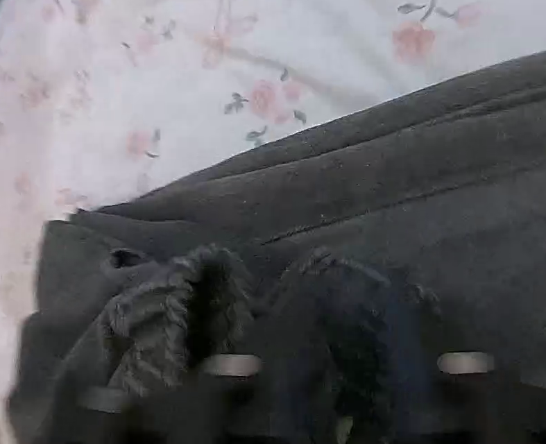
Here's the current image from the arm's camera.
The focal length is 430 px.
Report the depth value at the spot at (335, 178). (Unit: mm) 179
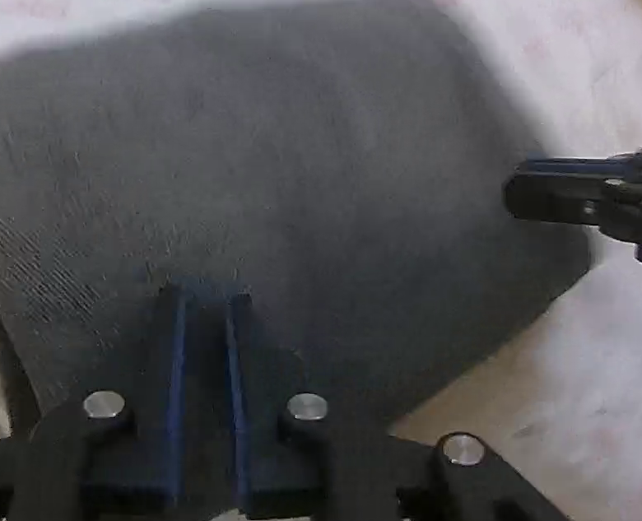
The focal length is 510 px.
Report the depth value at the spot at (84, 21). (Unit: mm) 239
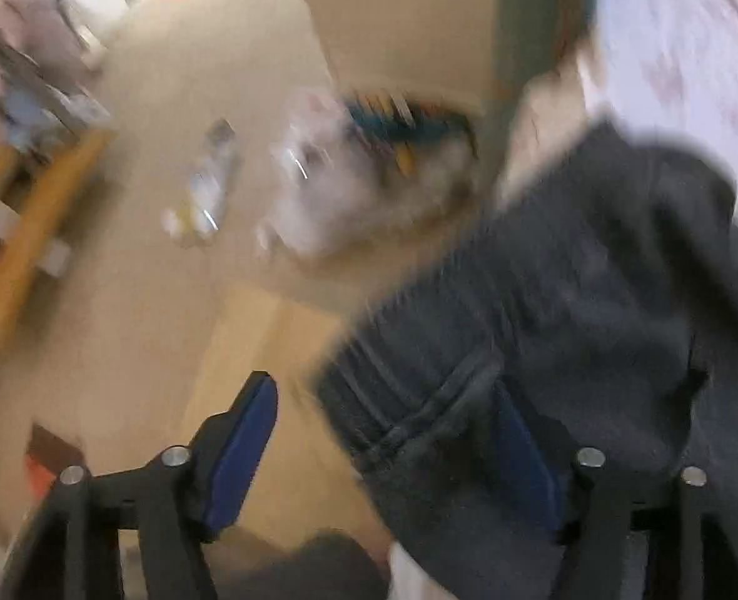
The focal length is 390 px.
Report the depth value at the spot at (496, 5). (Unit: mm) 238
